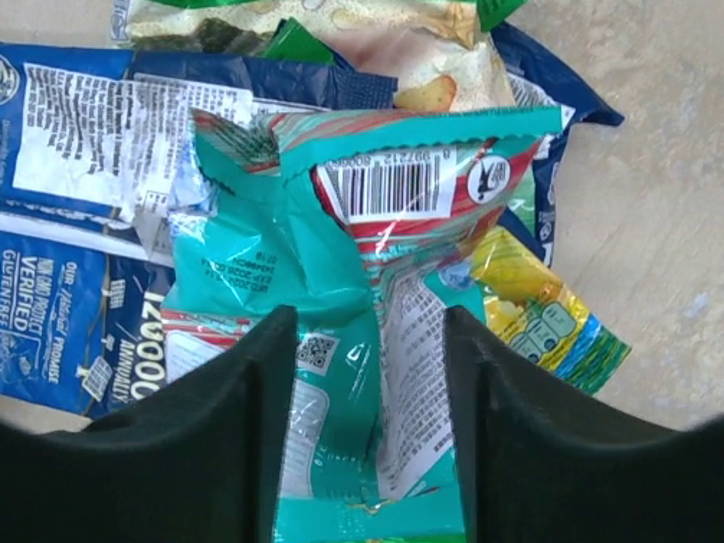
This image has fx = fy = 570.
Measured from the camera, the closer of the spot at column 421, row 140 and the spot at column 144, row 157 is the spot at column 421, row 140.
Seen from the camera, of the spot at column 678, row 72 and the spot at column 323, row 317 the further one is the spot at column 678, row 72.
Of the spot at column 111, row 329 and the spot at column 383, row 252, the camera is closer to the spot at column 383, row 252.
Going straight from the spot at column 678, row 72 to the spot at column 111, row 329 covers 0.281 meters.
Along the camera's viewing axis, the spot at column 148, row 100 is 0.211 meters out.
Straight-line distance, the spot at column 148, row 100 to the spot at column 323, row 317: 0.115 meters.
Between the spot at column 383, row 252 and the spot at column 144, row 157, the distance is 0.124 meters.
